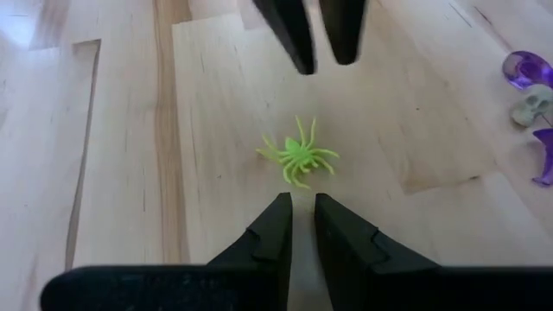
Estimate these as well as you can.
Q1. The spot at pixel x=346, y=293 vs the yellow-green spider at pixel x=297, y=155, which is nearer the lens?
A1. spot at pixel x=346, y=293

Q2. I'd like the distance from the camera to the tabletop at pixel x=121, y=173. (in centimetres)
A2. 12.3

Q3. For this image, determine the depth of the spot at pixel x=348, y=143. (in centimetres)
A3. 12.5

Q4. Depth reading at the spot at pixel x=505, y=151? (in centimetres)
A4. 12.0

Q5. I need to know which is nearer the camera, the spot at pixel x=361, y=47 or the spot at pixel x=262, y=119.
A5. spot at pixel x=262, y=119

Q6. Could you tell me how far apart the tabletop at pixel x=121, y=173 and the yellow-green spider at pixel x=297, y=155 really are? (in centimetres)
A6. 7.8

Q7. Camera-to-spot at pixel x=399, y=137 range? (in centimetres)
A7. 12.6

